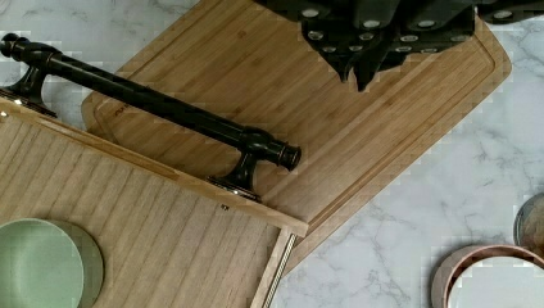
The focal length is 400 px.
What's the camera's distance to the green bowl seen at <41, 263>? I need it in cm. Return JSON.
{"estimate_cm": 40.5}
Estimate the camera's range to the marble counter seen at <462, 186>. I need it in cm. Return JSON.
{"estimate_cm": 43.5}
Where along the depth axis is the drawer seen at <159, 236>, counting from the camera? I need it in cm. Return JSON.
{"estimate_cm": 40.3}
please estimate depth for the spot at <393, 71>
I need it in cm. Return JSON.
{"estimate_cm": 43.7}
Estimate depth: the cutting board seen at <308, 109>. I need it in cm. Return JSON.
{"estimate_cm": 43.7}
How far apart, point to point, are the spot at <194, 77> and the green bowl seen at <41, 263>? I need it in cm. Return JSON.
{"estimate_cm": 25.1}
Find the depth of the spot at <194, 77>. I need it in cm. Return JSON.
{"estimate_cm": 45.0}
